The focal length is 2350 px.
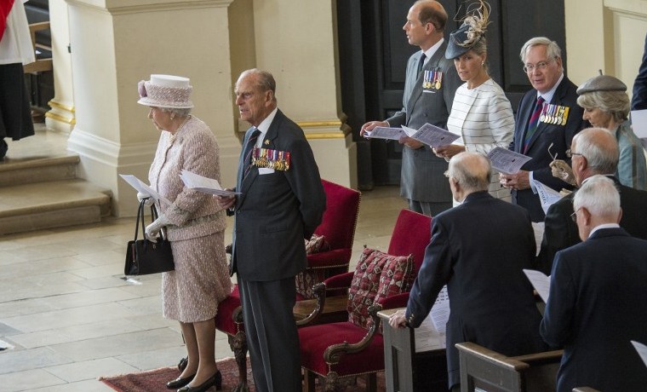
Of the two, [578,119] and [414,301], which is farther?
[578,119]

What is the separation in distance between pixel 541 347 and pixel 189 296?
3.35 m

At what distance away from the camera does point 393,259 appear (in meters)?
10.9

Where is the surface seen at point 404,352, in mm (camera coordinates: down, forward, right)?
(644, 9687, 335)

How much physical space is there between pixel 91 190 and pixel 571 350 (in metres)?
13.7

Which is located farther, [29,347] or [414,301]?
[29,347]

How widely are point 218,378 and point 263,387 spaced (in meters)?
1.02

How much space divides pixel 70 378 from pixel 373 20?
10126 mm

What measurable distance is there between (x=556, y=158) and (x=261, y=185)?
1438 mm

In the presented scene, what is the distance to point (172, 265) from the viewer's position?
11852 millimetres

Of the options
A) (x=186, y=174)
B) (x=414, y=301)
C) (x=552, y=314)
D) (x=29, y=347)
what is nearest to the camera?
(x=552, y=314)

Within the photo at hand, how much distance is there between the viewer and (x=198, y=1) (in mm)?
20906

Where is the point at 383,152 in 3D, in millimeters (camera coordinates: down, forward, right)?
(-418, 22859, 584)

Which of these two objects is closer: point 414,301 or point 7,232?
point 414,301

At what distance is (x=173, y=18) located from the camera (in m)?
20.9

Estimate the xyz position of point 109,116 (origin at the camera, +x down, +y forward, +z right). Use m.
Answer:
(-0.72, 21.22, -1.93)

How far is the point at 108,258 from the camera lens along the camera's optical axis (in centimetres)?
1827

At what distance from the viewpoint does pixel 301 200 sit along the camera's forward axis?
10570 mm

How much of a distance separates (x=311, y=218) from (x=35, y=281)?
22.2 feet

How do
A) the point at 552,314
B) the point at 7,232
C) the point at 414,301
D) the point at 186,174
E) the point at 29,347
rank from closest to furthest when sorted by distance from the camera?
the point at 552,314, the point at 414,301, the point at 186,174, the point at 29,347, the point at 7,232

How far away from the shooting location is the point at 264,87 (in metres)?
10.8

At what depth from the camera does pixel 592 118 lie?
10.3 metres

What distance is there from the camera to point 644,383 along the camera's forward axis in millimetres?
7664
